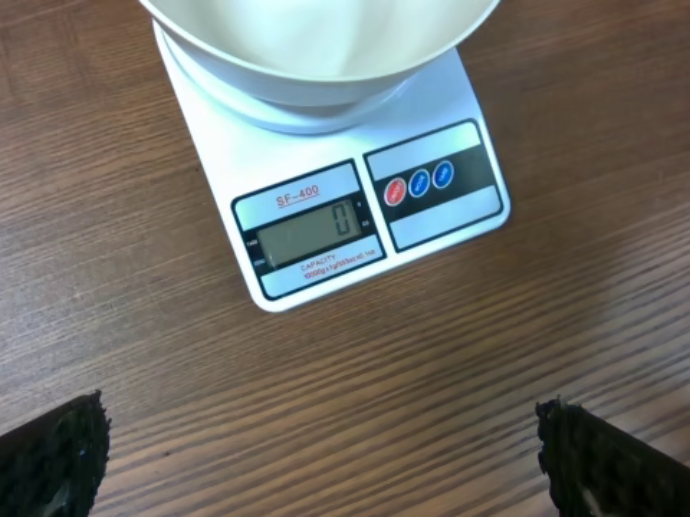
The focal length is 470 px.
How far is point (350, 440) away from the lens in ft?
0.837

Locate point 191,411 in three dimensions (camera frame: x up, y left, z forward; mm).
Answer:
(-80, 80, 243)

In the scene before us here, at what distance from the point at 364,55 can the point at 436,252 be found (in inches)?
4.46

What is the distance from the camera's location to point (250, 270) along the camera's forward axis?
23.5cm

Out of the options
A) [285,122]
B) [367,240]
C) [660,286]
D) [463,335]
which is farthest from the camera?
[660,286]

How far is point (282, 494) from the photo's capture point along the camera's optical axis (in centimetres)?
24.7

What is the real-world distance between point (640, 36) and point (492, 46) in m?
0.105

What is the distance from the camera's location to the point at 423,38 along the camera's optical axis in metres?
0.223

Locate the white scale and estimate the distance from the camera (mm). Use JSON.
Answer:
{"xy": [350, 214], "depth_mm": 244}

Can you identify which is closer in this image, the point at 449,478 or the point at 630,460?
the point at 630,460

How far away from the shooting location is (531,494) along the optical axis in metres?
0.269

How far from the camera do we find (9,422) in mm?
228

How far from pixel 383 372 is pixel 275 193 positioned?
0.376ft

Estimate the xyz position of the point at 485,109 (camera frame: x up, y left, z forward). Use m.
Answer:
(0.090, -0.084, 0.283)

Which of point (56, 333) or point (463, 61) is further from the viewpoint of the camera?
point (463, 61)

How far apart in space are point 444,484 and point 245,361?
0.433 ft

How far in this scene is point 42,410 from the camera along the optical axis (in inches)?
9.08

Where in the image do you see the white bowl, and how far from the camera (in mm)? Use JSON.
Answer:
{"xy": [319, 52], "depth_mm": 240}

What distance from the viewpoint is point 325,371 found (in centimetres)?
25.6
